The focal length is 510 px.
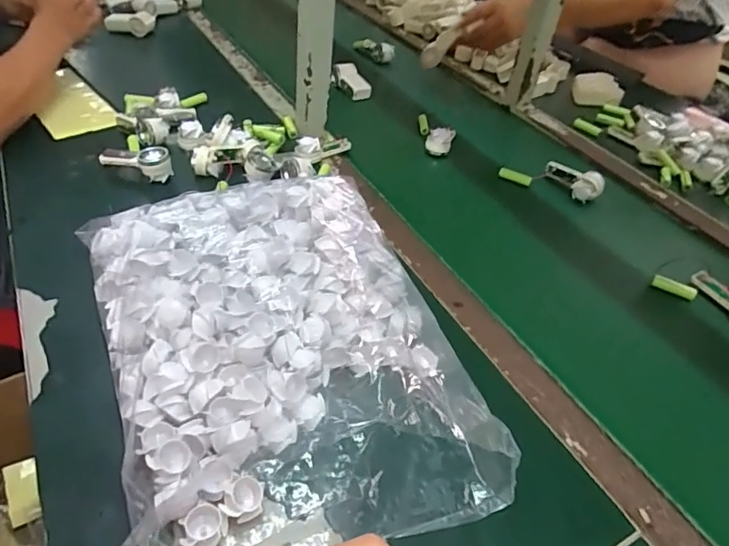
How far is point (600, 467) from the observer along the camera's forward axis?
0.442m

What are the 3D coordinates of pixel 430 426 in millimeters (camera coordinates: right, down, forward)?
(40, 94, 316)

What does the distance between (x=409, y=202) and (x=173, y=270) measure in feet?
1.590

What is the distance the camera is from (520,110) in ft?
3.127

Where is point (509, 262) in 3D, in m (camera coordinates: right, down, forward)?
(0.231, -0.017, 0.814)

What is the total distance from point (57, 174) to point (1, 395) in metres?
0.387

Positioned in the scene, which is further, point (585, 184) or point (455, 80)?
point (455, 80)

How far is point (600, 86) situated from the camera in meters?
0.998

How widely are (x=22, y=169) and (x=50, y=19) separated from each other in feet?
0.825

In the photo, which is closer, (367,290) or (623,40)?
(367,290)

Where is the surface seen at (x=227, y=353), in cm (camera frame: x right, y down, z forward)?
(-12.0, 7.0, 44.9)

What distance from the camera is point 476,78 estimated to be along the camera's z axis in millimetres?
1055

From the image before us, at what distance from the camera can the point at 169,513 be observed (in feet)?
1.202

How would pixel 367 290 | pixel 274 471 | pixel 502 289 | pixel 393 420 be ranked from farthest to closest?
1. pixel 502 289
2. pixel 367 290
3. pixel 274 471
4. pixel 393 420

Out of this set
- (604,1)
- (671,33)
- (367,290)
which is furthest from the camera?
(671,33)

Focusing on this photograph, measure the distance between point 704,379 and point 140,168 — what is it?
0.758 m

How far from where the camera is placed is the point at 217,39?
1.081 meters

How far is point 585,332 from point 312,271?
0.426 metres

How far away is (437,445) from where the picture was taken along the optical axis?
435 millimetres

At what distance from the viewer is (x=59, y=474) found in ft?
1.274

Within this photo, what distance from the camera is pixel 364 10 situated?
1334 millimetres

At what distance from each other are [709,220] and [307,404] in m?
0.643

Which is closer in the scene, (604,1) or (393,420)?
(393,420)
